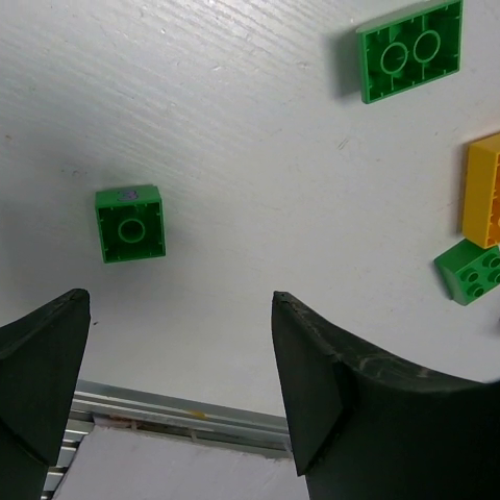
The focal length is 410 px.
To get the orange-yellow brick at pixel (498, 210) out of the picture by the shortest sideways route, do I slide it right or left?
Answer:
right
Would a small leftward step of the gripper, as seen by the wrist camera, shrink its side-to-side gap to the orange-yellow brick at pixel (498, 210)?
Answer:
no
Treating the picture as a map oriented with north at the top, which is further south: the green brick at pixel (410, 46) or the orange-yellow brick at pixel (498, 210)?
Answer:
the orange-yellow brick
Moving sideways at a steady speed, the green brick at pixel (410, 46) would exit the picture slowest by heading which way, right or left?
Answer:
left
